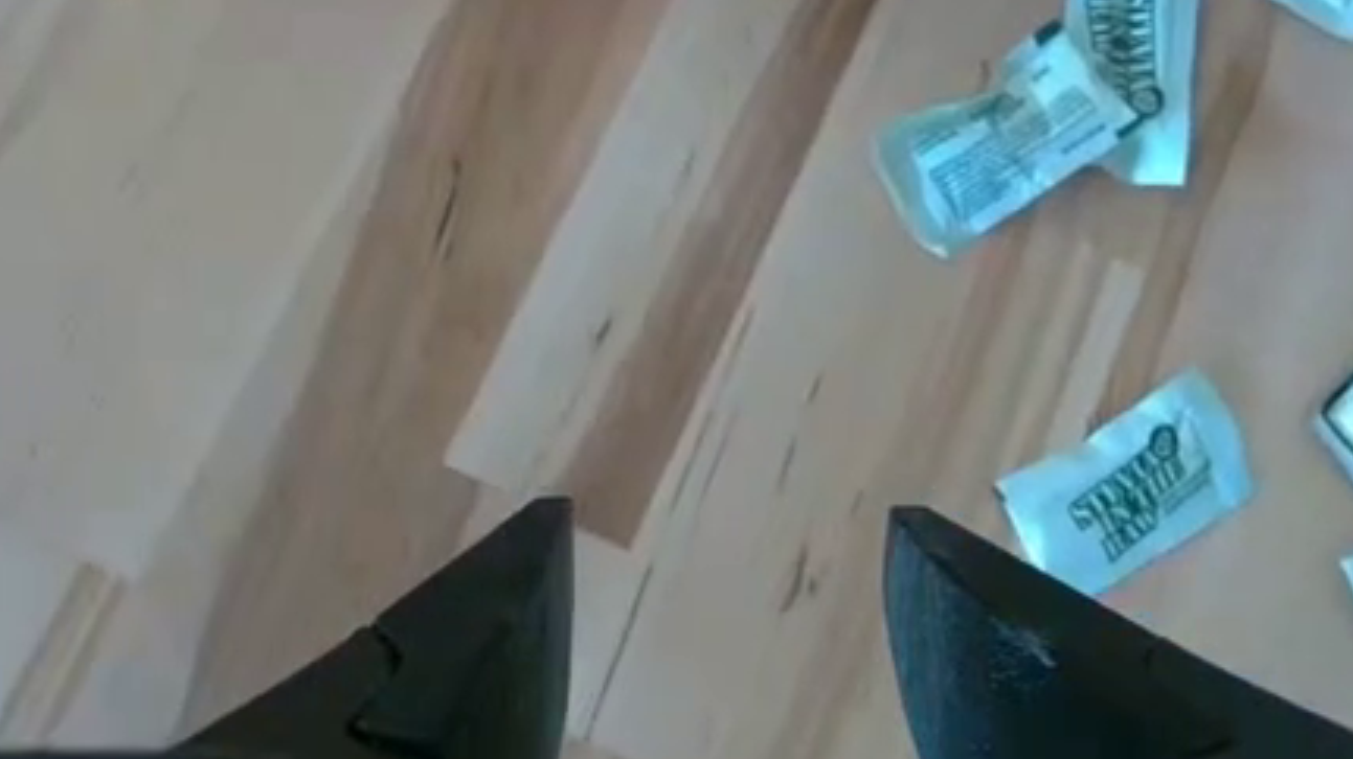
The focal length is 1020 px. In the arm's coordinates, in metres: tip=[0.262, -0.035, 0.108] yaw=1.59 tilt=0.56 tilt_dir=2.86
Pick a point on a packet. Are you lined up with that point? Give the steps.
Packet: pixel (1115, 500)
Spot straight below the gripper: (610, 565)
Offset right in the image ≈ 0.117 m
Offset up in the image ≈ 0.014 m
Image right, in the arm's axes = (cos(yaw), sin(yaw)) = (cos(1.59), sin(1.59)) = (-0.019, 1.000)
Image up, in the arm's axes = (-sin(yaw), cos(yaw)) = (-1.000, -0.019)
Move = offset right × image right + offset up × image up = 0.117 × (-0.019, 1.000) + 0.014 × (-1.000, -0.019) = (-0.016, 0.117) m
Goal = tip + move = (0.262, -0.035) + (-0.016, 0.117) = (0.246, 0.082) m
Length of the move = √((-0.016)² + 0.117²) = 0.118 m
Lined up (within 0.02 m)? 0.118 ≥ 0.02, so no
